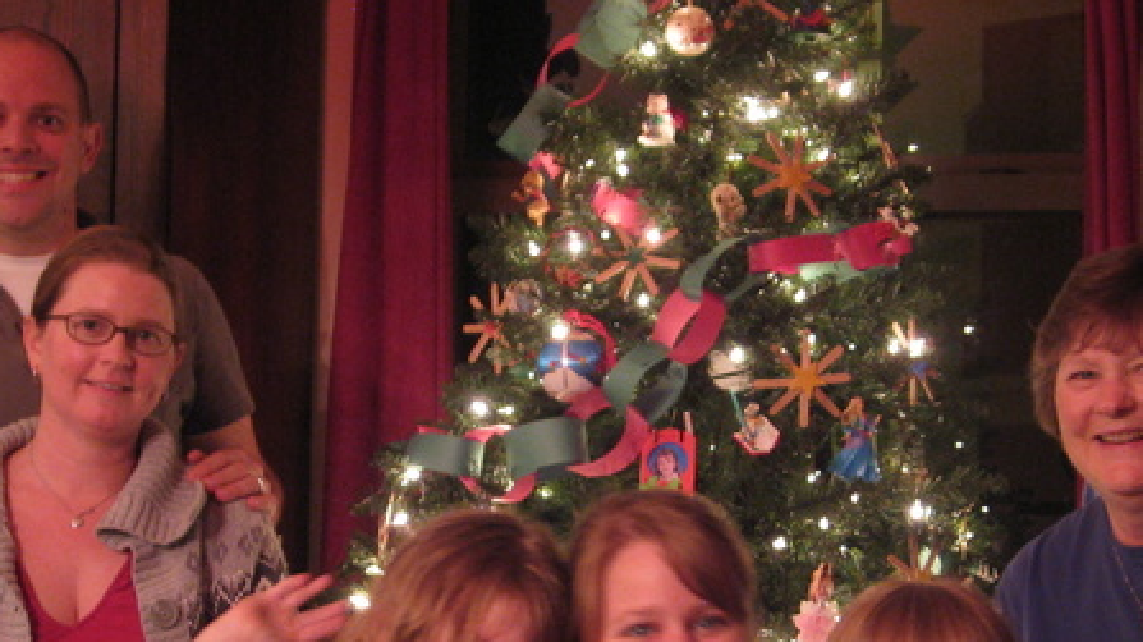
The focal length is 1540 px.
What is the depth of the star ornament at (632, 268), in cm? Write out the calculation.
Opposite edges: (661, 232), (619, 298)
Actual size: about 13.0 cm
Size in the image = sqrt((661 - 619)^2 + (298 - 232)^2) = 78 px
Depth = focal length * actual size / size in the image = 1540 * 13.0 / 78 = 256.7 cm
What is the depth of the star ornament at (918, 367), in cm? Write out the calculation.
Opposite edges: (903, 323), (932, 402)
Actual size: about 14.3 cm
Size in the image = sqrt((932 - 903)^2 + (402 - 323)^2) = 84 px
Depth = focal length * actual size / size in the image = 1540 * 14.3 / 84 = 262.2 cm
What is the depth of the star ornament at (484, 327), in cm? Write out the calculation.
Opposite edges: (501, 287), (492, 370)
Actual size: about 14.8 cm
Size in the image = sqrt((501 - 492)^2 + (370 - 287)^2) = 83 px
Depth = focal length * actual size / size in the image = 1540 * 14.8 / 83 = 274.6 cm
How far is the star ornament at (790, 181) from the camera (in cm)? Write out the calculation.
Opposite edges: (794, 136), (793, 218)
Actual size: about 13.6 cm
Size in the image = sqrt((794 - 793)^2 + (218 - 136)^2) = 82 px
Depth = focal length * actual size / size in the image = 1540 * 13.6 / 82 = 255.4 cm
